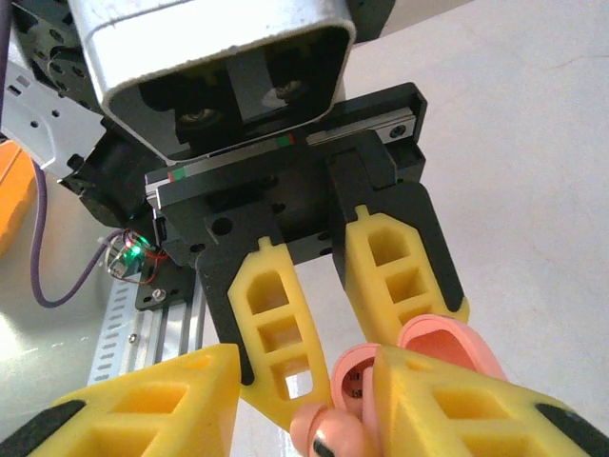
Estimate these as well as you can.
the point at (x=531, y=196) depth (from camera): 313 millimeters.
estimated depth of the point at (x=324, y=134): 124 millimeters.
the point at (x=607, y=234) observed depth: 274 millimeters.
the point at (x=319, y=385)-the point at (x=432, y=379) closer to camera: The point at (x=432, y=379).
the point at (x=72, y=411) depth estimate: 60 millimeters.
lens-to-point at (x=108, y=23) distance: 69 millimeters.
